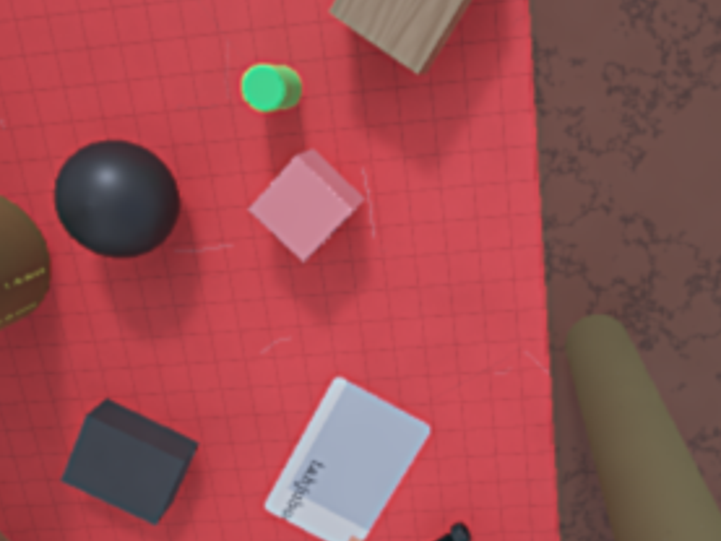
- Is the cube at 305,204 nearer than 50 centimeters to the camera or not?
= Yep.
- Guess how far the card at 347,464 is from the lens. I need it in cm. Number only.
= 39.4
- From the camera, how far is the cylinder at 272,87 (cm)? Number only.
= 32.6
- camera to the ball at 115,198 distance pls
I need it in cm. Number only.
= 33.0
